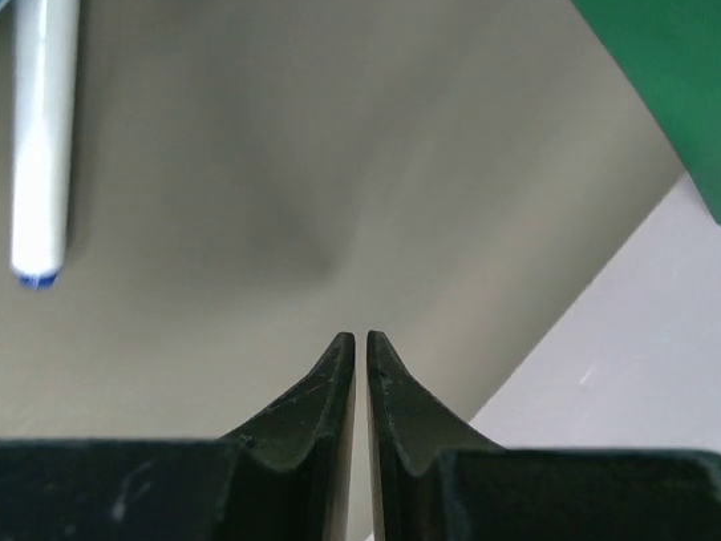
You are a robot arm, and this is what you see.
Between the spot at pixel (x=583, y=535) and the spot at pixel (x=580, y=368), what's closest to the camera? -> The spot at pixel (x=583, y=535)
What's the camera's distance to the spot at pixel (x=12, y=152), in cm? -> 10.7 cm
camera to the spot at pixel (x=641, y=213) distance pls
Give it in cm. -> 23.1 cm
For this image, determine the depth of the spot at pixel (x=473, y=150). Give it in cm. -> 16.4 cm
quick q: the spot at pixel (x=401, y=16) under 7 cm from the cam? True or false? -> False
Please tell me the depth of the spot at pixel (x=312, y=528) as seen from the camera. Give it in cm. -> 5.6 cm
